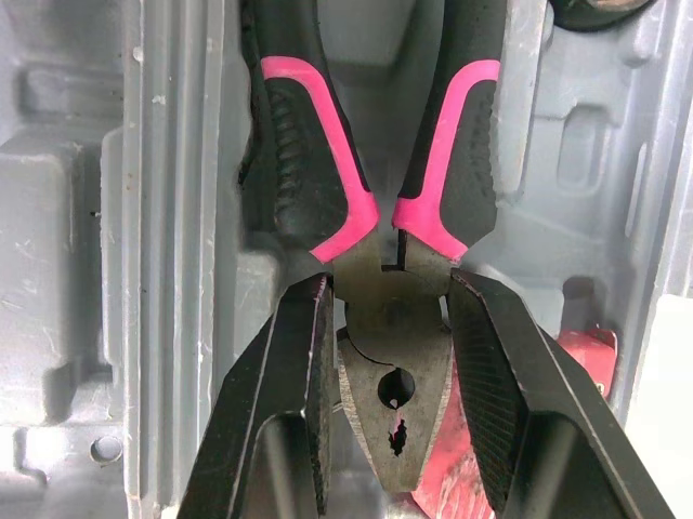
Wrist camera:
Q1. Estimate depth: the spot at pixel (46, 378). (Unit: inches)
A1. 3.9 in, roughly.

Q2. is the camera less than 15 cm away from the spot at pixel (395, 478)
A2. Yes

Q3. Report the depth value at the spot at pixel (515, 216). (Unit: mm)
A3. 114 mm from the camera.

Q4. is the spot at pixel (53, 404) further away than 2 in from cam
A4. Yes

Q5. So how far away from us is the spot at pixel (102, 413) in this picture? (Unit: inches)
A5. Looks like 4.2 in.

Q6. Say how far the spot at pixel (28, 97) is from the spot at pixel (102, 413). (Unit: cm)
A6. The distance is about 7.6 cm.

